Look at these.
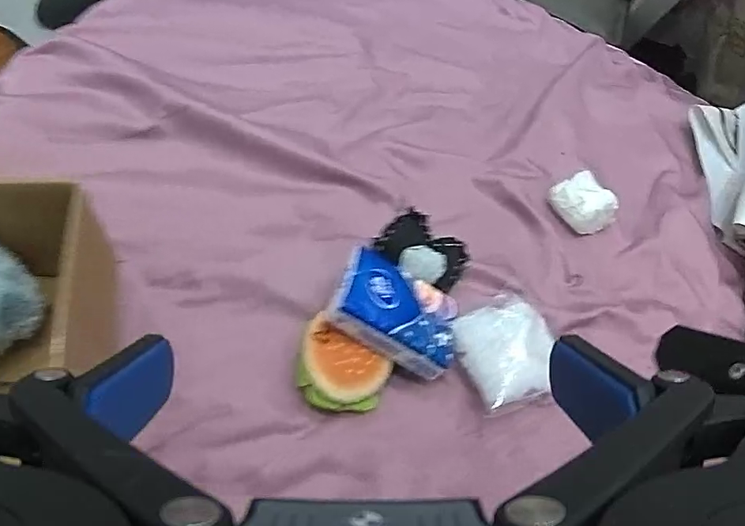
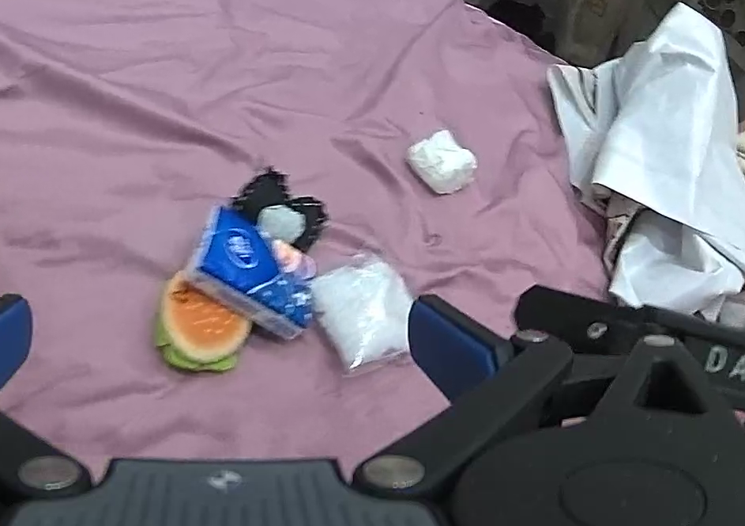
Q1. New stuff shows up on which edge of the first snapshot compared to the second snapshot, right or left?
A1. Left.

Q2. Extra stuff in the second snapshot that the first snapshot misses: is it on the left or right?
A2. Right.

